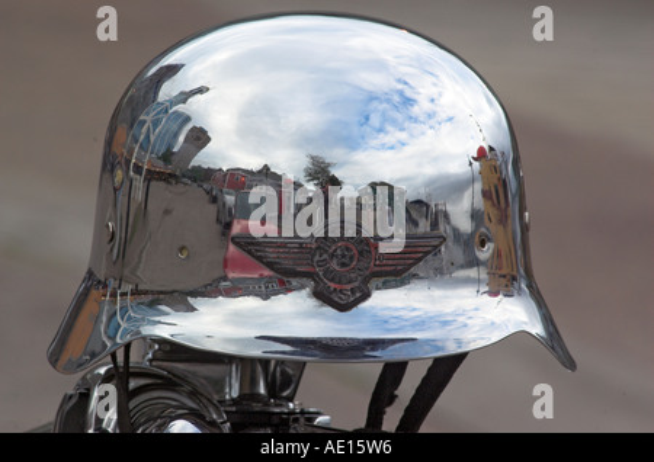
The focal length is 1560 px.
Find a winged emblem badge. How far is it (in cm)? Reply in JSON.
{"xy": [337, 262], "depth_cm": 80.5}
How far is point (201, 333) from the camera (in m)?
0.798
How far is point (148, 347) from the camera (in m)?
0.968
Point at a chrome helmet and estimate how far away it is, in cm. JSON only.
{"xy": [310, 202], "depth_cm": 80.6}
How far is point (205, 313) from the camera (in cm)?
80.5
